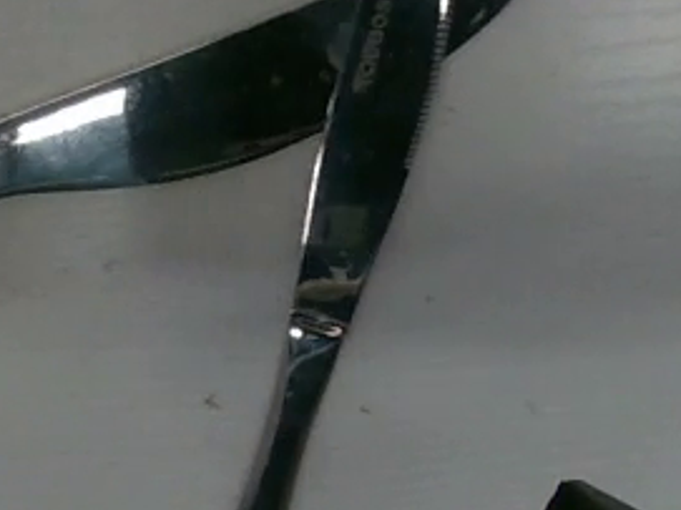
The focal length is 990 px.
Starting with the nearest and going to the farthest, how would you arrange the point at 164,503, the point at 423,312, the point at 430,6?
1. the point at 430,6
2. the point at 423,312
3. the point at 164,503

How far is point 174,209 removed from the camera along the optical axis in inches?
7.40

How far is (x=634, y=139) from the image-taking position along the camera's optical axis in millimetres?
179

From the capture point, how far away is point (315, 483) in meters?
0.212

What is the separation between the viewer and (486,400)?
0.201 meters

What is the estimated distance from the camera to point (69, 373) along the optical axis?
0.204 meters

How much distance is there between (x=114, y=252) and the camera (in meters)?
0.192

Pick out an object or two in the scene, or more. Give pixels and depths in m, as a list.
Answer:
- slim knife (340,229): 0.186 m

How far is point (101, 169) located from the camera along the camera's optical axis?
0.604 feet

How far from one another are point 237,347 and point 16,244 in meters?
0.048

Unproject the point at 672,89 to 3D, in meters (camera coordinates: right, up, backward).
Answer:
(0.056, 0.028, -0.176)

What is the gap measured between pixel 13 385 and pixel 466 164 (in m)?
0.104

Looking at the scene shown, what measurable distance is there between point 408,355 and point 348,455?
2.7 cm

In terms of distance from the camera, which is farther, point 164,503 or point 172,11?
point 164,503

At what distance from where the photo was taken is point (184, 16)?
0.174m

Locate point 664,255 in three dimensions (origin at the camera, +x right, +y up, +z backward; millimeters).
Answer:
(59, 0, -187)

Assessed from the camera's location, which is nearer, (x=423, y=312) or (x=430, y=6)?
(x=430, y=6)

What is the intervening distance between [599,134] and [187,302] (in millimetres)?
83
